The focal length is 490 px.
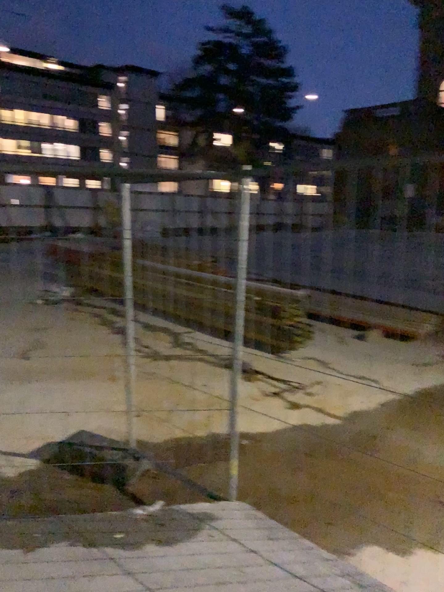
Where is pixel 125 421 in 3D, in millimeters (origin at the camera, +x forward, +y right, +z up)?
(3955, -774, -1057)

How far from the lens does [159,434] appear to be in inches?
151

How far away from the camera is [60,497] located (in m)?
2.80

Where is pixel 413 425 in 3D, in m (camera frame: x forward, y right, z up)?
(4.13, 1.62, -1.14)

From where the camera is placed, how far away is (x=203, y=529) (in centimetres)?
236

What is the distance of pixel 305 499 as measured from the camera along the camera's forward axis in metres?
3.03

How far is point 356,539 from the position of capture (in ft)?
8.77

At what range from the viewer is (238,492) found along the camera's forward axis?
313 cm

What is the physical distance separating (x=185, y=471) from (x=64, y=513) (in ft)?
3.10

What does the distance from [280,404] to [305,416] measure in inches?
10.7

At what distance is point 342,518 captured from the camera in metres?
2.85

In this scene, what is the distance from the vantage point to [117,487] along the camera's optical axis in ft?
10.0

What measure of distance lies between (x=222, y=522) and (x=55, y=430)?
1933 millimetres

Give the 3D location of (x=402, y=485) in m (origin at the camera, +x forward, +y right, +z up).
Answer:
(3.22, 1.19, -1.29)

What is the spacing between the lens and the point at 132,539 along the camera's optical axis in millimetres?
2307
